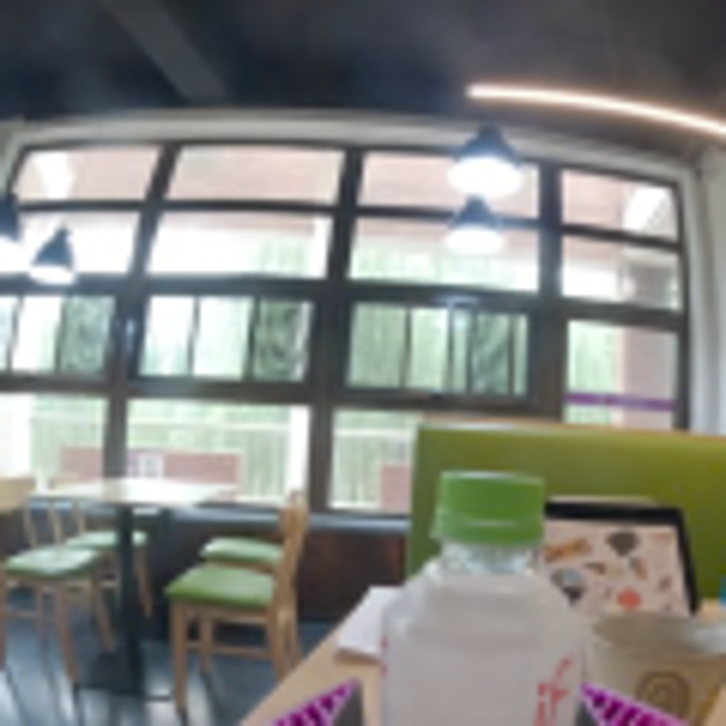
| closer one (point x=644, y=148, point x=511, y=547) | point x=511, y=547 |
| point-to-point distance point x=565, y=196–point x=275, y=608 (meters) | 3.06 |
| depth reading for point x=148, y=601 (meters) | 2.58 |
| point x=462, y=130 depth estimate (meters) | 3.23 |
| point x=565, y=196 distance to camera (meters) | 3.31 |
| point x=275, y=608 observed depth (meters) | 1.74 |
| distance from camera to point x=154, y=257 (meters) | 3.33 |
